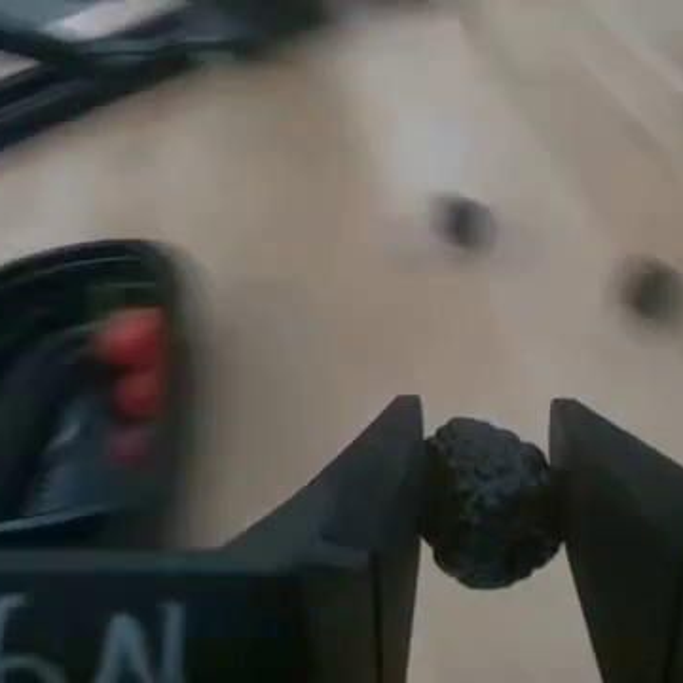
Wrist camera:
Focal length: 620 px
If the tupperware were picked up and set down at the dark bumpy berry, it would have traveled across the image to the right.
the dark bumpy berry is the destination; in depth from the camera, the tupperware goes closer
